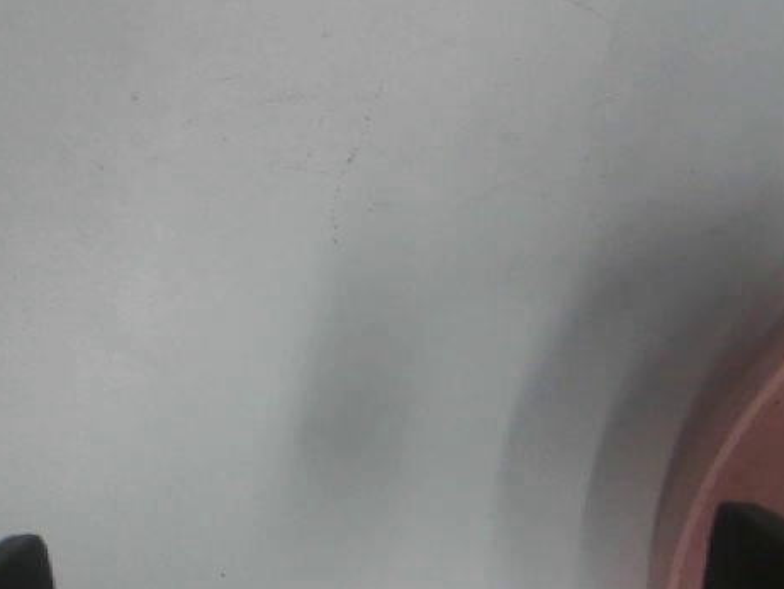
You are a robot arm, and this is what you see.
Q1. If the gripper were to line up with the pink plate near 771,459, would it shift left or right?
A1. right

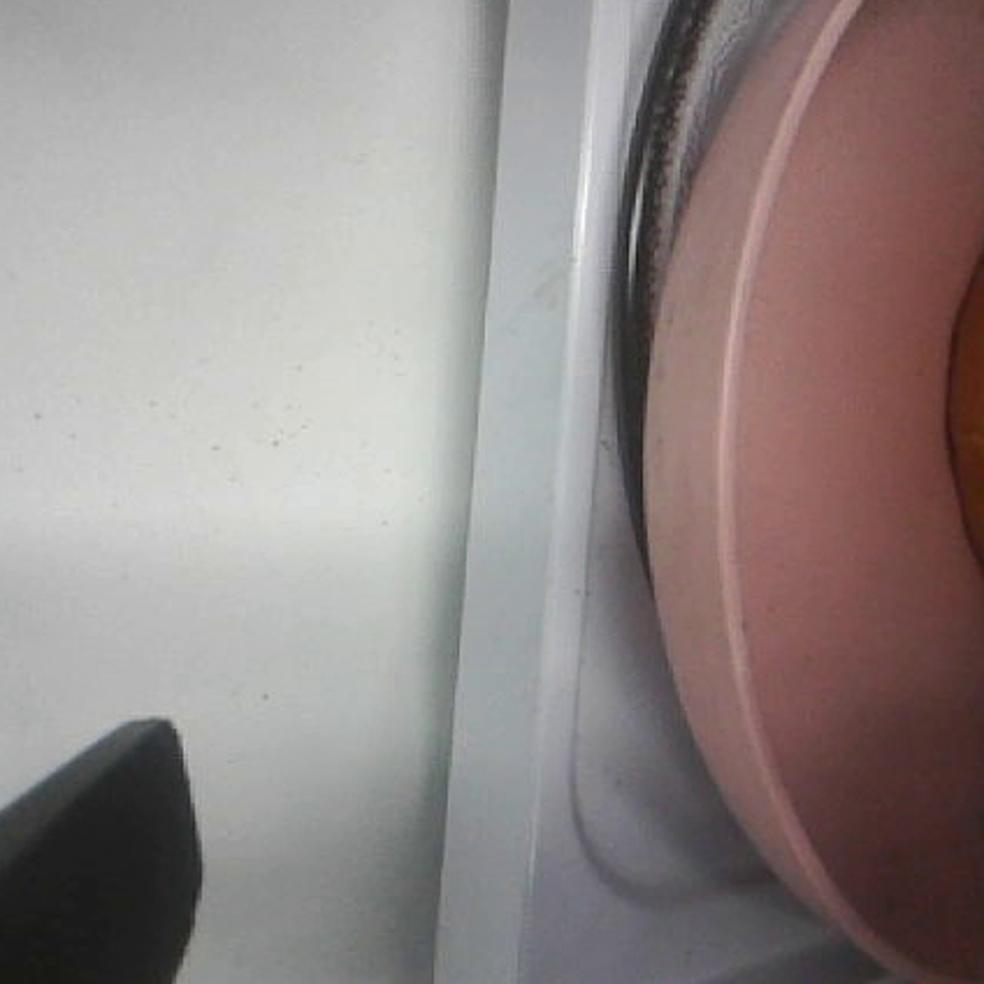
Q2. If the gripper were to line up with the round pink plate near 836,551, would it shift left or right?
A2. right

